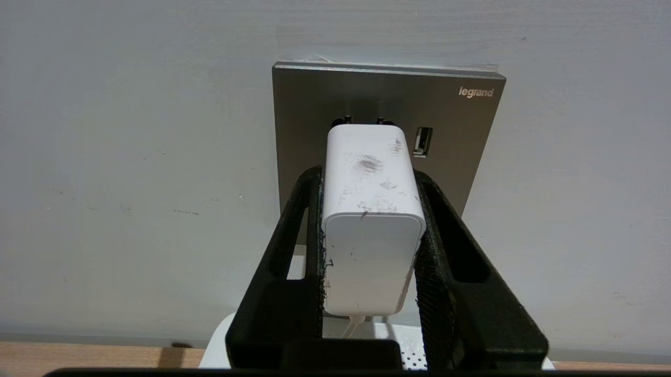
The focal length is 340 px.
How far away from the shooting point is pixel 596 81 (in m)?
0.127

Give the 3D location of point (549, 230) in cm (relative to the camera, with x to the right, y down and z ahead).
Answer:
(10.4, 1.8, 16.4)

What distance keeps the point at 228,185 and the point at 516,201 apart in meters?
0.133

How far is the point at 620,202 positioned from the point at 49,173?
26.6 cm

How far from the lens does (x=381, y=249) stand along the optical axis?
10.3cm

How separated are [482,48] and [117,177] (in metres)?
0.165

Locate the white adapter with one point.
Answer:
(372, 209)

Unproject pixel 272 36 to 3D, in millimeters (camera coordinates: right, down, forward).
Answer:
(-23, -57, 123)

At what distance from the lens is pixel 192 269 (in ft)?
0.615

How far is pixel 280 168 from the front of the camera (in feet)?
0.473

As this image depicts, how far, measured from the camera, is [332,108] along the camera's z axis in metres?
0.129

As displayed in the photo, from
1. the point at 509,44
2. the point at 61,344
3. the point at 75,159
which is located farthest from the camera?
the point at 61,344

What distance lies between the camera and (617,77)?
0.126 metres

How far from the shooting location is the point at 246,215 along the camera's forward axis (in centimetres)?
16.6

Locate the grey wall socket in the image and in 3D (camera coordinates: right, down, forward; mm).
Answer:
[388, 99], at (19, -35, 126)

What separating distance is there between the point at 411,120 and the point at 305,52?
4.7 cm

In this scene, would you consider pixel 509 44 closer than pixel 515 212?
Yes

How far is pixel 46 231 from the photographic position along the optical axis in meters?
0.176
